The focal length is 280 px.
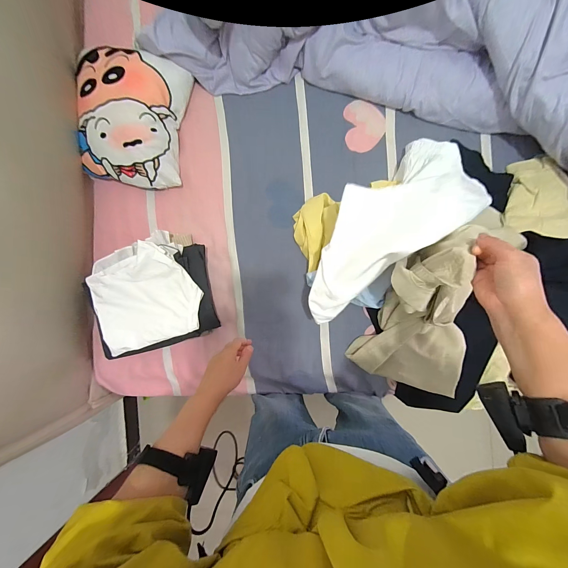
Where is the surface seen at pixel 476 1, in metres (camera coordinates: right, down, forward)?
(0.398, -0.586, 0.573)

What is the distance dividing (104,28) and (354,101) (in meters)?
0.927

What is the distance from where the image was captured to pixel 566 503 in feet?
0.577

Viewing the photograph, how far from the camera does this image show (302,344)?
0.809 meters

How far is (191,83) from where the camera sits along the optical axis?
31.98 inches

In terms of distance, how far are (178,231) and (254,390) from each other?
0.535 m

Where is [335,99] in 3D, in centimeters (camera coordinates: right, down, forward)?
(14.7, -52.9, 79.2)

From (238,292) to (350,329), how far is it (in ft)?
1.116

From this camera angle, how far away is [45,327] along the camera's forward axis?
2.412 feet

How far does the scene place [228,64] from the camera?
778 mm

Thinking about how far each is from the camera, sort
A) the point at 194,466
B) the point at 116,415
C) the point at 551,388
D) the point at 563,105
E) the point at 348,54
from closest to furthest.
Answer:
1. the point at 551,388
2. the point at 194,466
3. the point at 563,105
4. the point at 348,54
5. the point at 116,415

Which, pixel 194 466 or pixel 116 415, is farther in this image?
pixel 116 415

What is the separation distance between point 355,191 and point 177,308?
0.502 metres

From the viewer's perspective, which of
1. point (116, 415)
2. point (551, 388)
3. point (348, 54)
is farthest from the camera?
point (116, 415)

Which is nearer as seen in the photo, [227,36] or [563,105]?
[563,105]

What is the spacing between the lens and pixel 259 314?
2.689 ft

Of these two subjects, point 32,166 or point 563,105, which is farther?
point 32,166

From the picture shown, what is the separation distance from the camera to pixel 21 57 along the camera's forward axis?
70.7 centimetres

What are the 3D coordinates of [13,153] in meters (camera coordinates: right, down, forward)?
(-0.677, -0.326, 0.692)

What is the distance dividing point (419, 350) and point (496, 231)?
32.9cm

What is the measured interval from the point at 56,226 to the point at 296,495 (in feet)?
3.009

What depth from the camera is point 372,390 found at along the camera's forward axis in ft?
2.625

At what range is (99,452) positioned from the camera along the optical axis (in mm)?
1114
